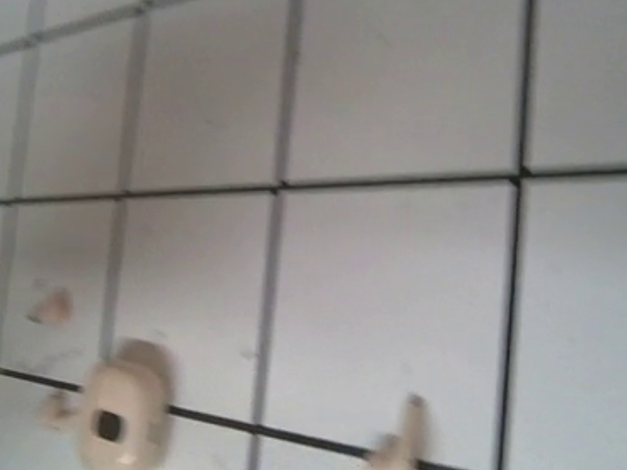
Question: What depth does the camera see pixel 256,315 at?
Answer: Estimated at 0.28 m.

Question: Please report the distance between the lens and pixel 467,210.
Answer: About 0.24 m from the camera.

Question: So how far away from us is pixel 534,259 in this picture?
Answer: Depth: 0.22 m.

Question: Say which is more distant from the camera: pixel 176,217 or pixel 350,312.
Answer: My answer is pixel 176,217.

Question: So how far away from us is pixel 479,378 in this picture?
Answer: Around 0.22 m.

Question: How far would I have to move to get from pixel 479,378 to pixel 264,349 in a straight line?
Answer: It's about 0.09 m.

